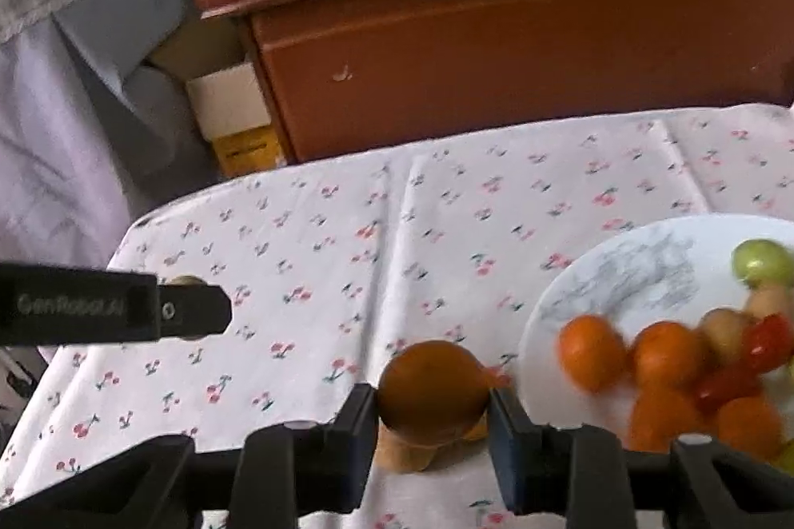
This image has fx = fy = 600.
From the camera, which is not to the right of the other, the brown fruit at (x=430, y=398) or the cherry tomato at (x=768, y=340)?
the brown fruit
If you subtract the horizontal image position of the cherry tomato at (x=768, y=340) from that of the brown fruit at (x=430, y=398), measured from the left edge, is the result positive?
no
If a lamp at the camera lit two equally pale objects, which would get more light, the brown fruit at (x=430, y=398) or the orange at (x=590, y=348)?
the brown fruit
